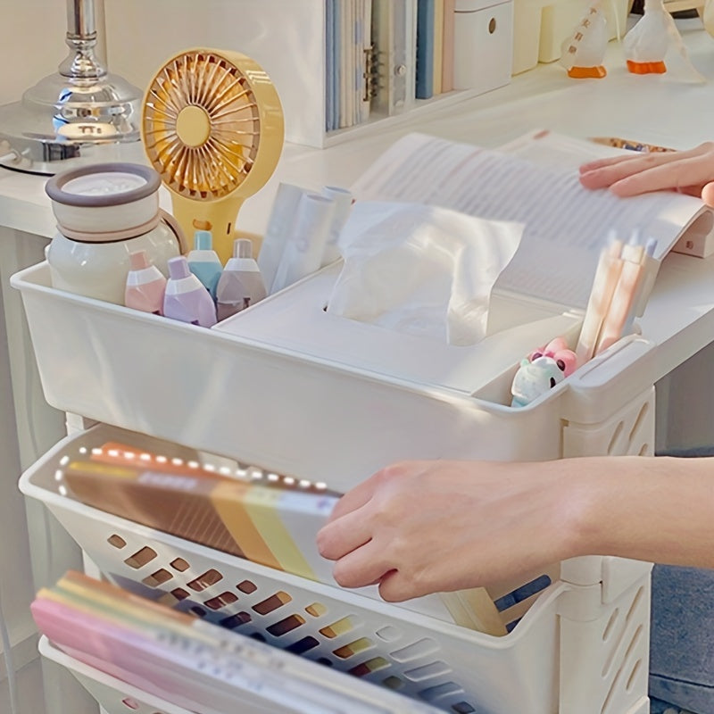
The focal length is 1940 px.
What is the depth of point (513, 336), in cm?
126.8
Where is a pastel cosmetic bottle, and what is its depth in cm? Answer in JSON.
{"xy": [239, 281], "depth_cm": 132.2}
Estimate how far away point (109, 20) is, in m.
1.875
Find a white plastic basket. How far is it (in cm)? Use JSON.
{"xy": [314, 388], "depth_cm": 124.2}
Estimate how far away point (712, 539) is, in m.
1.147
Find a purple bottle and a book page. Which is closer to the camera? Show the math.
Purple bottle: pixel (187, 295), depth ≈ 128.1 cm
Book page: pixel (528, 203), depth ≈ 147.5 cm
Compare the depths: 128.1 < 147.5
Closer to the camera: purple bottle
